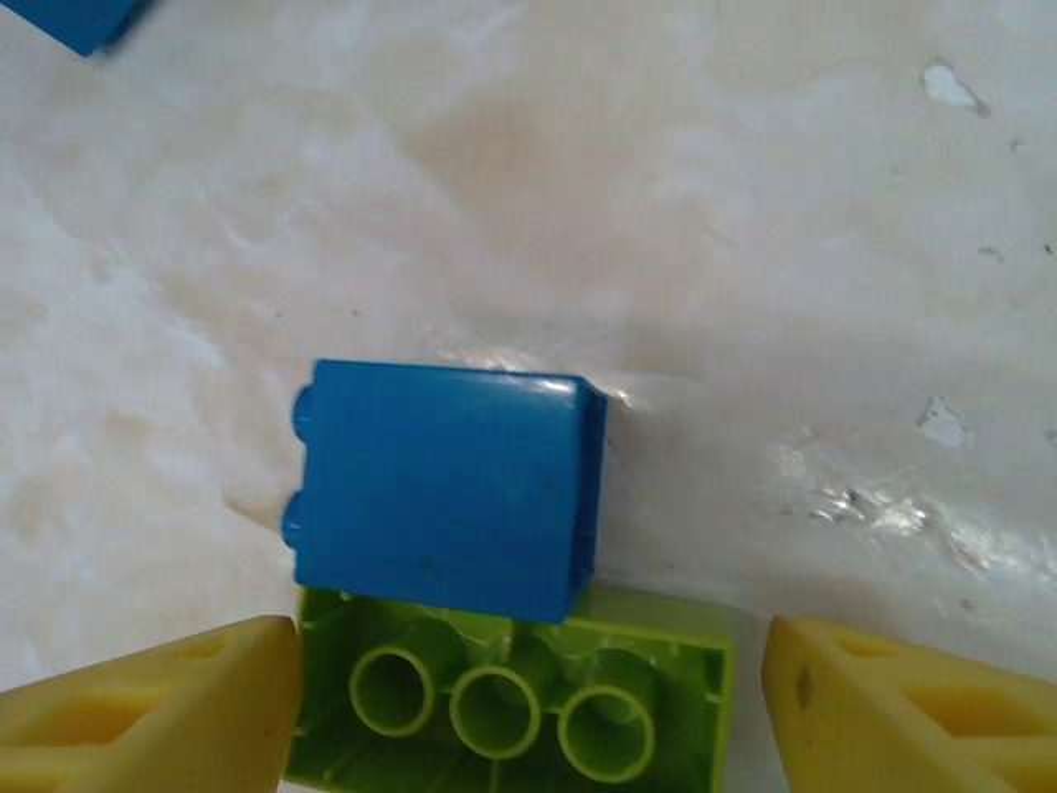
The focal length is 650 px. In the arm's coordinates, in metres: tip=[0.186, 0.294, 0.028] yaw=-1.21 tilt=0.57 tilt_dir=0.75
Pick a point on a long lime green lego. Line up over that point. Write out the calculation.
Long lime green lego: at (438, 701)
Spot straight below the gripper: (539, 641)
Error right in the picture ~ -0.015 m
Error up in the picture ~ -0.009 m
Picture right, in the arm's axes = (cos(yaw), sin(yaw)) = (cos(-1.21), sin(-1.21)) = (0.353, -0.936)
Picture up, in the arm's axes = (-sin(yaw), cos(yaw)) = (0.936, 0.353)
Move = error right * picture right + error up * picture up = -0.015 * (0.353, -0.936) + (-0.009) * (0.936, 0.353) = (-0.014, 0.011) m
Target = tip + move = (0.186, 0.294) + (-0.014, 0.011) = (0.172, 0.305) m
Distance to move = sqrt((-0.014)**2 + 0.011**2) = 0.018 m
Lined up before the move (within 0.02 m)? 0.018 < 0.02, so yes
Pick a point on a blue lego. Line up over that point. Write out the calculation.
Blue lego: at (450, 494)
Spot straight below the gripper: (539, 641)
Error right in the picture ~ -0.009 m
Error up in the picture ~ 0.022 m
Picture right, in the arm's axes = (cos(yaw), sin(yaw)) = (cos(-1.21), sin(-1.21)) = (0.353, -0.936)
Picture up, in the arm's axes = (-sin(yaw), cos(yaw)) = (0.936, 0.353)
Move = error right * picture right + error up * picture up = -0.009 * (0.353, -0.936) + 0.022 * (0.936, 0.353) = (0.017, 0.016) m
Target = tip + move = (0.186, 0.294) + (0.017, 0.016) = (0.203, 0.310) m
Distance to move = sqrt(0.017**2 + 0.016**2) = 0.023 m
Lined up before the move (within 0.02 m)? 0.023 >= 0.02, so no
